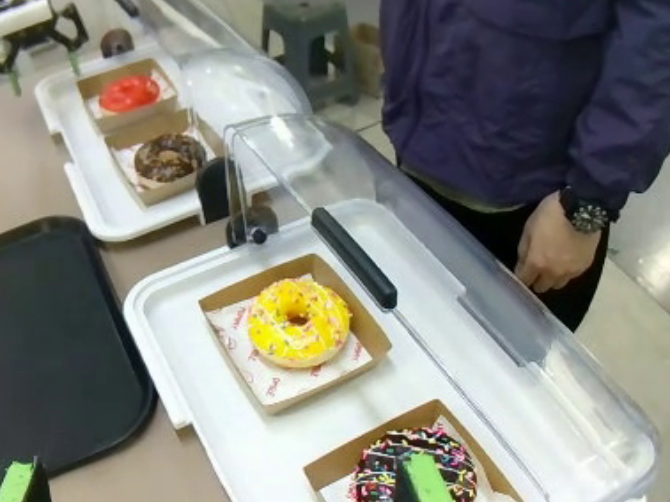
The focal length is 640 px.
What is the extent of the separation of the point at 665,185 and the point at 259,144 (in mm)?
2003

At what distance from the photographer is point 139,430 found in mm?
531

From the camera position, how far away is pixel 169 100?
88.2cm

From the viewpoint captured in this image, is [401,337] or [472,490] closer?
[472,490]

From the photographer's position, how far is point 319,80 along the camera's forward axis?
2.596 meters

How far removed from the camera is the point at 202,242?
70.7 cm

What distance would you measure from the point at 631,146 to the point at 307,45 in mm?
1908

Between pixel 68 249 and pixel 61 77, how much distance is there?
420mm

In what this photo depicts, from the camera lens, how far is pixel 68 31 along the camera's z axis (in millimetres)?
819

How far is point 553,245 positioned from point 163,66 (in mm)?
680

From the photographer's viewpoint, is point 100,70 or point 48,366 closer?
point 48,366

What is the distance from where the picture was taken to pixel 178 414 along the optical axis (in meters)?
0.517

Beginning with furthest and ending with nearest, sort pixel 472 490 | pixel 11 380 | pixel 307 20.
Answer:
1. pixel 307 20
2. pixel 11 380
3. pixel 472 490

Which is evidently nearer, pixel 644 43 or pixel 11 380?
pixel 644 43

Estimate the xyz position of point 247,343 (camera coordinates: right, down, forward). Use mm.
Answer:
(-81, 86, 590)

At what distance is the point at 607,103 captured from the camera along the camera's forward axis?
0.542 metres

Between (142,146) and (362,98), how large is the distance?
194.7 cm

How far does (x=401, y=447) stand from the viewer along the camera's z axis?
1.560 feet

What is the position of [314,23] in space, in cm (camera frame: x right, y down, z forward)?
(-6.2, -82.1, 222.9)

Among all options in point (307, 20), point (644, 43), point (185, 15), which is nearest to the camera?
point (644, 43)

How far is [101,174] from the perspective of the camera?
2.604 ft

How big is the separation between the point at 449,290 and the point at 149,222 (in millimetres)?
334

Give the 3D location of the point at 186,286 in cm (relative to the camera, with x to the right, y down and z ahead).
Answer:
(-14.9, 3.6, 63.7)
